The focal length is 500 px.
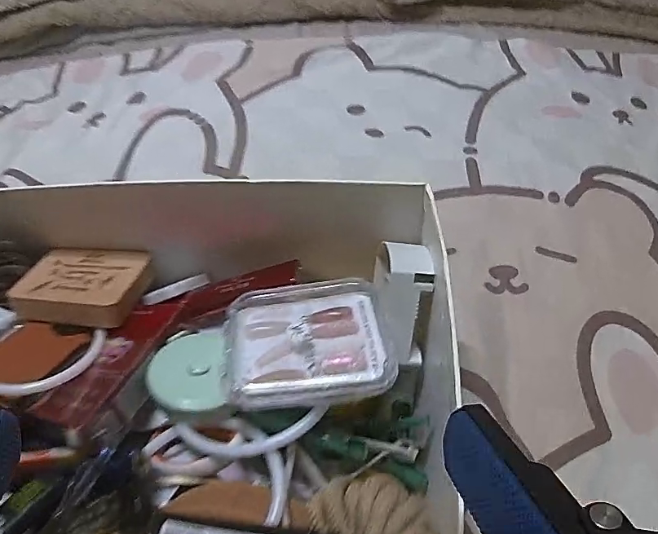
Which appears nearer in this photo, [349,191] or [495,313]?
[349,191]

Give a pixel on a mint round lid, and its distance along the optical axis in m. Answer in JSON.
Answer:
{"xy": [190, 375], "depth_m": 0.218}

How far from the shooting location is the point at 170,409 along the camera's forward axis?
0.207 meters

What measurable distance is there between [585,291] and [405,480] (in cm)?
22.4

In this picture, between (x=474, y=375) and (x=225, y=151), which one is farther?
(x=225, y=151)

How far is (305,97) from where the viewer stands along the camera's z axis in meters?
0.515

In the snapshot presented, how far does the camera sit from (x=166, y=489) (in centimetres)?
18.9

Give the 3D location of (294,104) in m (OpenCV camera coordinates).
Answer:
(-0.032, -0.169, 0.506)

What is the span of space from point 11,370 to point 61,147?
13.82 inches

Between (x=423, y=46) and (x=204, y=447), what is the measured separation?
53.7 centimetres

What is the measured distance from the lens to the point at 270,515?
17.3 cm

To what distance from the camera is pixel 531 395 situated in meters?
0.288

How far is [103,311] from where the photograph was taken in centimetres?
24.4

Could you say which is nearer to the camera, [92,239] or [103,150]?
[92,239]

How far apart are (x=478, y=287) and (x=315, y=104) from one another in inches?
10.53

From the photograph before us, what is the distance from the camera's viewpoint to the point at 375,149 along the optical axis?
45.5cm

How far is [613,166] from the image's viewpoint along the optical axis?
1.408ft

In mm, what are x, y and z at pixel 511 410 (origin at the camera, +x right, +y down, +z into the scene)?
(113, 85, 283)
